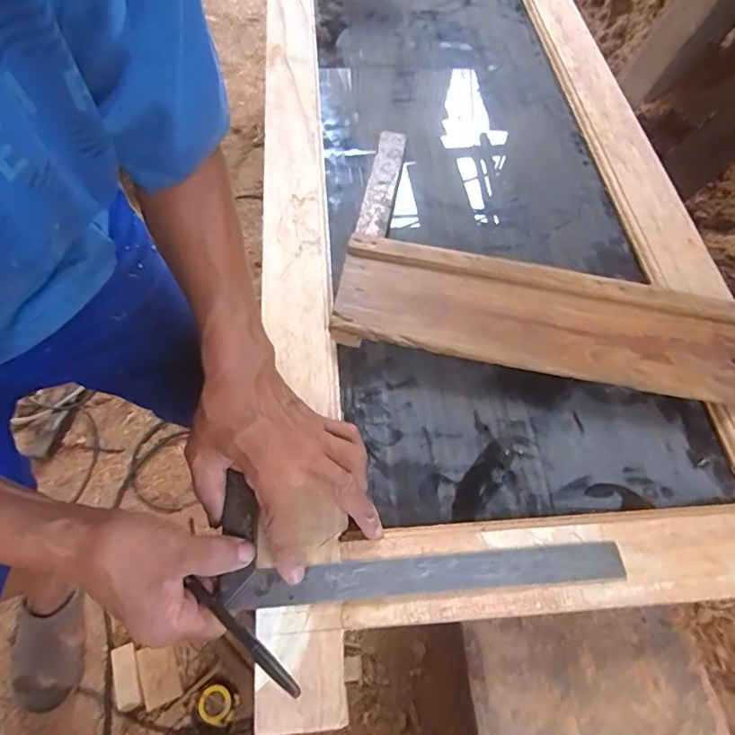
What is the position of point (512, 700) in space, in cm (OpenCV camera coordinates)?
(10.6, 24.4, 38.9)

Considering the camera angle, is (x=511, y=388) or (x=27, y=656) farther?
(x=27, y=656)

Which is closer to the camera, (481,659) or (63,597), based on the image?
(481,659)

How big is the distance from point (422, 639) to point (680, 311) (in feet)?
2.33

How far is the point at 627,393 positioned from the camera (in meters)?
0.50

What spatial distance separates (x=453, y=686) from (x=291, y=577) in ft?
2.16

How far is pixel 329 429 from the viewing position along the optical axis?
16.82 inches

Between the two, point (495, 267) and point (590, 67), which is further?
point (590, 67)

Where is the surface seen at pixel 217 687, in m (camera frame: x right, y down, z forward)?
(-0.254, 0.545, 0.904)

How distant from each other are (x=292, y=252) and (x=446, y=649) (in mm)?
737

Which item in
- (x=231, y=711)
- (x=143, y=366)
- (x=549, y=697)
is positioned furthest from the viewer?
(x=231, y=711)

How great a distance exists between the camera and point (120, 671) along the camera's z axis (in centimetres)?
90.8

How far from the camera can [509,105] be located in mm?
736

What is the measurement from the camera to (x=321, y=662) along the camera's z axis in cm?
36.9

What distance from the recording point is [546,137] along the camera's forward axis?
69.5 centimetres

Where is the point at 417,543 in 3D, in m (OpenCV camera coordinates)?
(0.039, 0.136, 0.413)

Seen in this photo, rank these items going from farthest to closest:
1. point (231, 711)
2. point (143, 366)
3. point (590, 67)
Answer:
point (231, 711) → point (590, 67) → point (143, 366)

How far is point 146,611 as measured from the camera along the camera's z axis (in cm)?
34.6

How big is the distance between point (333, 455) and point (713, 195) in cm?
98.1

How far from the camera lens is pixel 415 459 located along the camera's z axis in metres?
0.46

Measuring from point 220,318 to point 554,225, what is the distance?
1.331ft

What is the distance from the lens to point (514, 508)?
441 mm

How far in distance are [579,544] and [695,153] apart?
3.135ft
